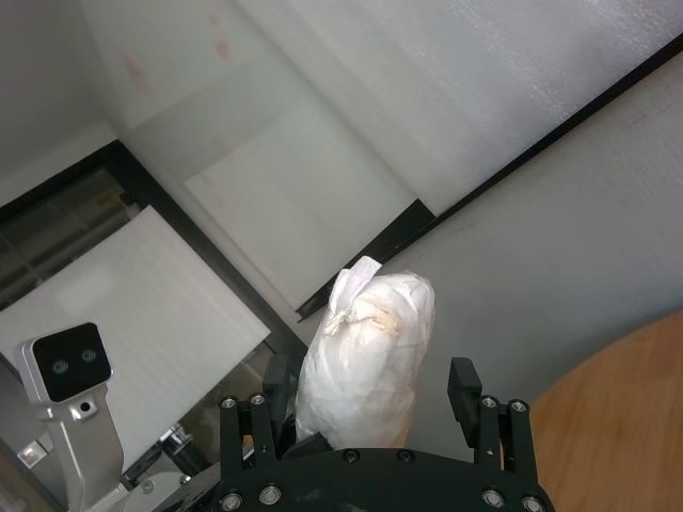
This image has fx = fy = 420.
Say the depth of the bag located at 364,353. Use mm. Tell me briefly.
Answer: Around 144 millimeters.
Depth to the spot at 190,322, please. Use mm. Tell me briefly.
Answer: 2411 millimeters or so.
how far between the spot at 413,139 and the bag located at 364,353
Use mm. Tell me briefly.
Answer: Straight line: 524 millimeters.
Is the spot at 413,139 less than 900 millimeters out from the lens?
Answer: yep
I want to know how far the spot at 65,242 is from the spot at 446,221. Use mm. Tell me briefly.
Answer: Approximately 2547 millimeters.
